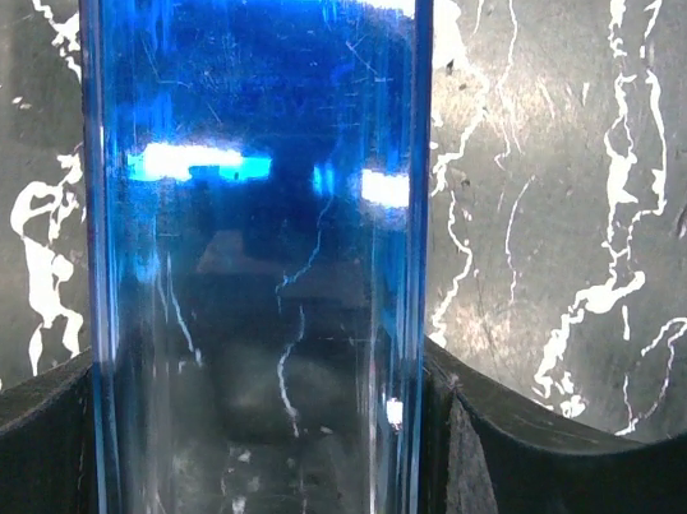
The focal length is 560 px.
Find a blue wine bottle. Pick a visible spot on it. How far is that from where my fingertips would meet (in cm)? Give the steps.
Where the fingertips would meet: at (270, 336), depth: about 14.9 cm
Blue wine bottle: at (259, 55), depth: about 9.0 cm
Ahead = object depth - fingertip depth = 9.0 - 14.9 = -5.9 cm
Right of the fingertips: about 0.1 cm
Down from the fingertips: about -5.3 cm
Distance = sqrt(ahead^2 + right^2 + down^2) = sqrt((-5.9)^2 + 0.1^2 + (-5.3)^2) = 7.9 cm
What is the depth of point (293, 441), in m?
0.100
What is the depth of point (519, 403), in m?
0.089
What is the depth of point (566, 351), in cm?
18.9
